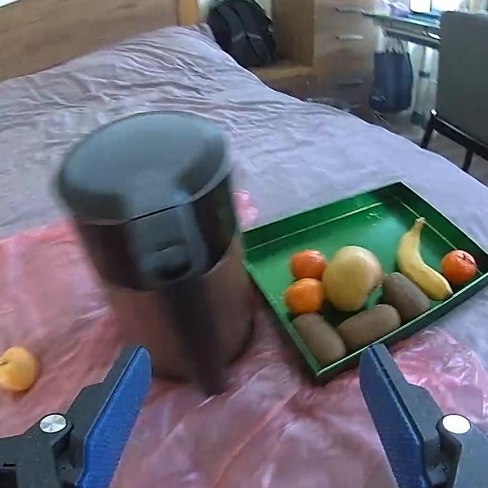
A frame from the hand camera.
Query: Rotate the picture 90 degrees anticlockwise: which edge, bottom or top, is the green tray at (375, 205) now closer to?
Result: top
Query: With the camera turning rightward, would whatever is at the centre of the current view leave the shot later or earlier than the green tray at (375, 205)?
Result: earlier
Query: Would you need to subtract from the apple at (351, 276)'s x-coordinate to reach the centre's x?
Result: yes
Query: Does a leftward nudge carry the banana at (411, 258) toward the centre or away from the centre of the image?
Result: toward the centre
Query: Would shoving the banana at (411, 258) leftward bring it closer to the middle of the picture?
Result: yes
